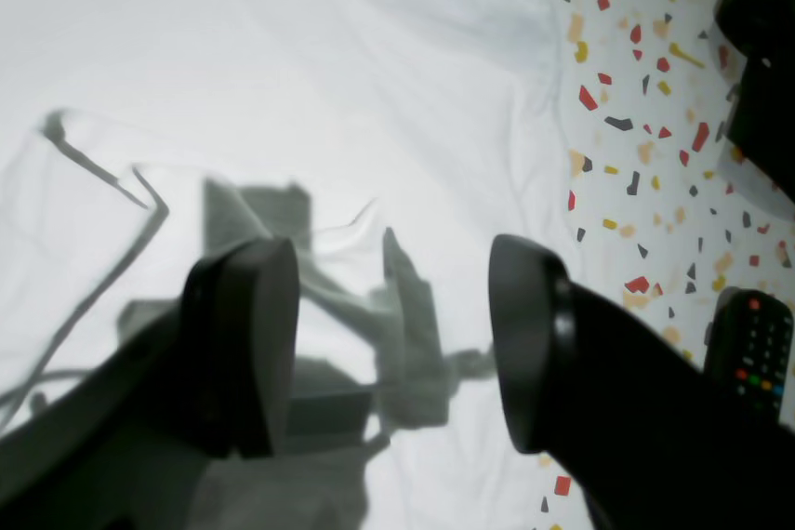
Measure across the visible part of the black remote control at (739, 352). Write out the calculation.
True size ~ 4.8 cm
Edges: (709, 347), (788, 360)
Size in the image = sqrt((788 - 709)**2 + (360 - 347)**2) = 80 px
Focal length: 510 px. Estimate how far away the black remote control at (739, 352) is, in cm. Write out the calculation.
Depth = focal length * true size / size in the image = 510 * 4.8 / 80 = 30.6 cm
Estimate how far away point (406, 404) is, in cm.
23.2
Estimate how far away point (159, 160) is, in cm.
20.0
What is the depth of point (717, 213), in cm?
31.6
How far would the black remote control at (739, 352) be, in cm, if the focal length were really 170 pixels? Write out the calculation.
Depth = focal length * true size / size in the image = 170 * 4.8 / 80 = 10.2 cm
